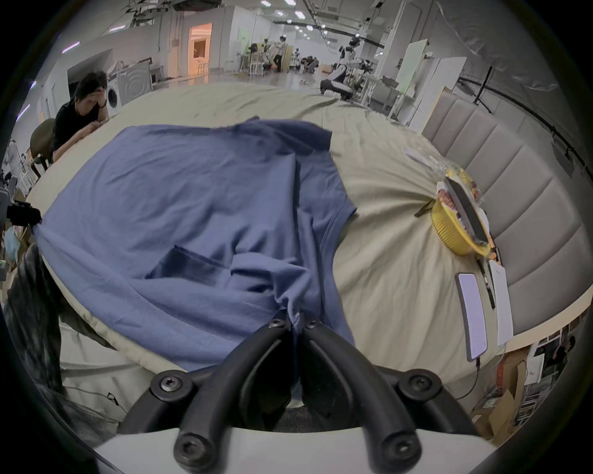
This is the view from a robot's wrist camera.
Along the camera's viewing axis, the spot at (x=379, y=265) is 0.208 m out.
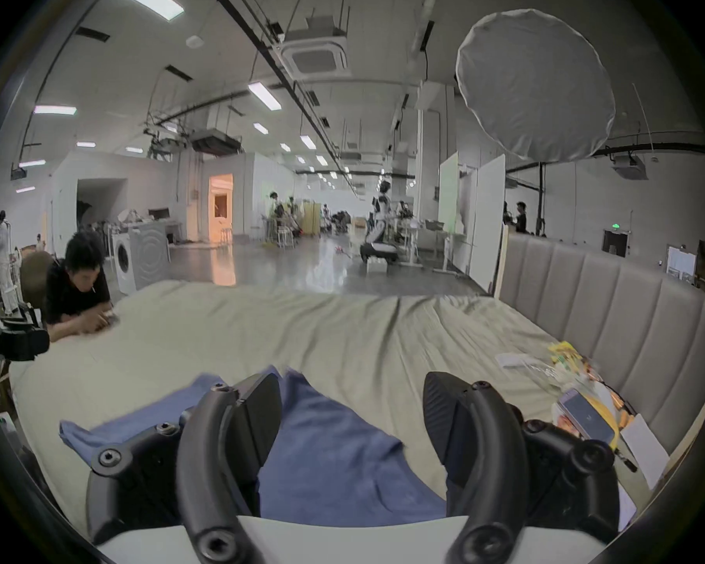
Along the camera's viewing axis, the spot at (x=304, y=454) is 0.276 m out.
